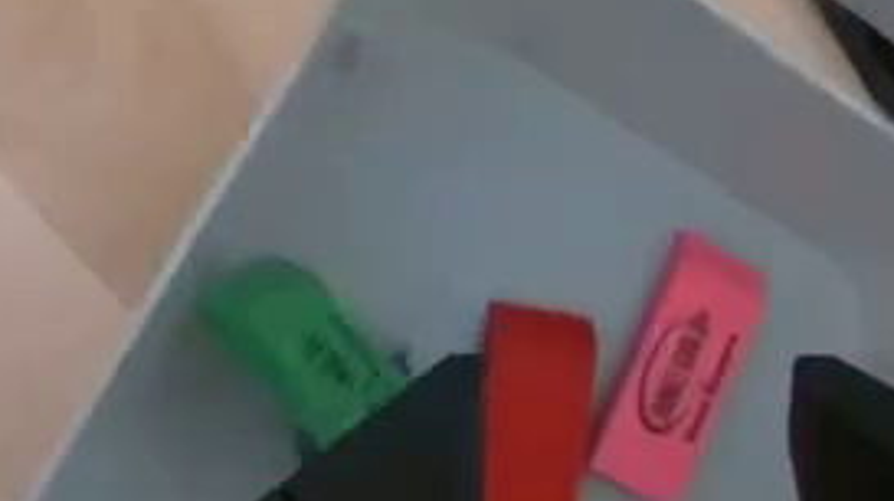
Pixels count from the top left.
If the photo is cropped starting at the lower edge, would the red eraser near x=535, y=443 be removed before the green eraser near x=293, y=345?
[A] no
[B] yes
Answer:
B
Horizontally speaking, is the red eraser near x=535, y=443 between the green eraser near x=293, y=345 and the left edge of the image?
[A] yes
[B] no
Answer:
B
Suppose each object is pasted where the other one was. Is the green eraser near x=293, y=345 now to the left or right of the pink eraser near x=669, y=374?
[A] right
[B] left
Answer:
A
